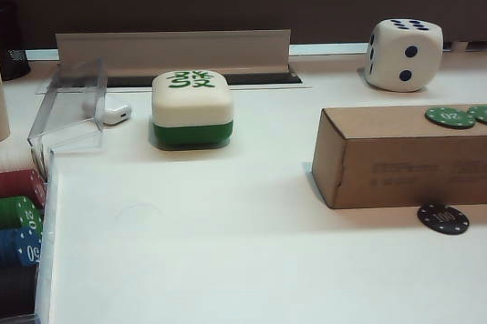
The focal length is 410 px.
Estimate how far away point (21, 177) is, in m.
0.33
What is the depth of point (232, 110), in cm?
43.0
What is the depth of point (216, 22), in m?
0.68
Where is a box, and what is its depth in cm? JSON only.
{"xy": [380, 156], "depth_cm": 33.0}
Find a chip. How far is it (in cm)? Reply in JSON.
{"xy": [445, 219], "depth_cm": 34.2}
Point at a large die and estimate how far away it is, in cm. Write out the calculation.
Position in the image: (405, 49)
Endpoints: (400, 91), (407, 19)
Size in pixels = √((407 - 400)² + (91 - 19)²) = 72 px
Real size ≈ 10.1 cm
Distance = focal length · real size / size in pixels = 410 · 10.1 / 72 = 57.5 cm
